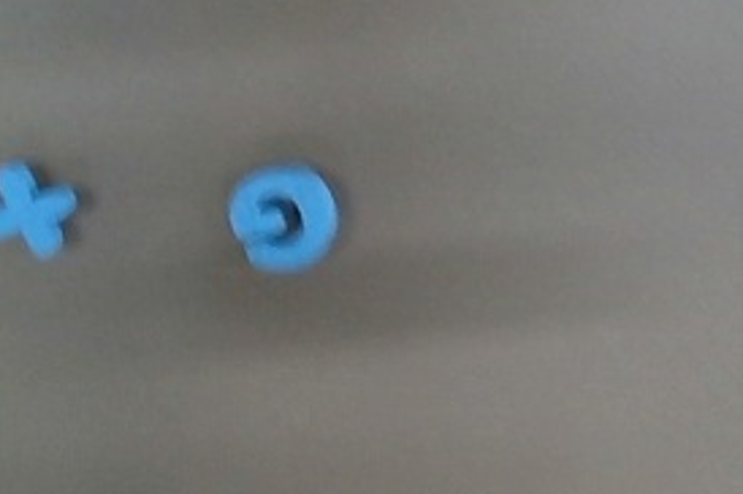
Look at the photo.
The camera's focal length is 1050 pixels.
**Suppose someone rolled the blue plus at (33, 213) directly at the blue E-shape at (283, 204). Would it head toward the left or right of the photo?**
Right.

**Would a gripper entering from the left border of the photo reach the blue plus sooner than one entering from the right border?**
Yes.

